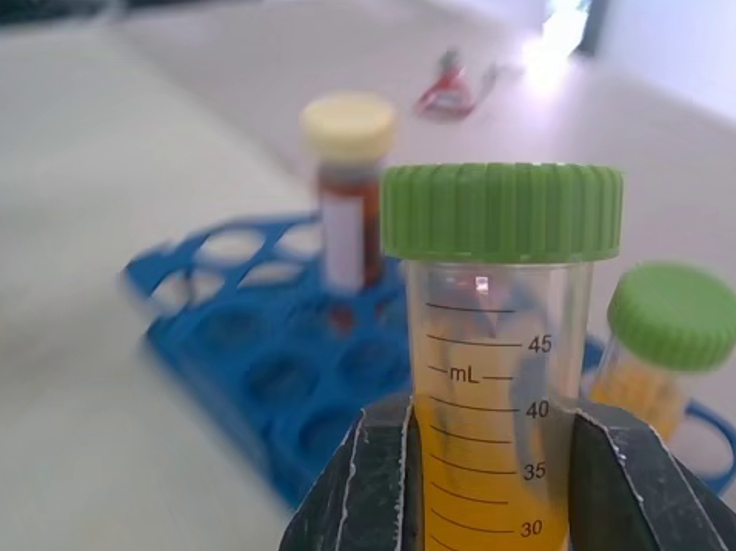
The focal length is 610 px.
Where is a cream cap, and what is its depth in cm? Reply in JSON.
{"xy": [348, 126], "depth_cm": 22.1}
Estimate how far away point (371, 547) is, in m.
0.060
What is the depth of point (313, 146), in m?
0.222
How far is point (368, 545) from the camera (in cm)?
6.0
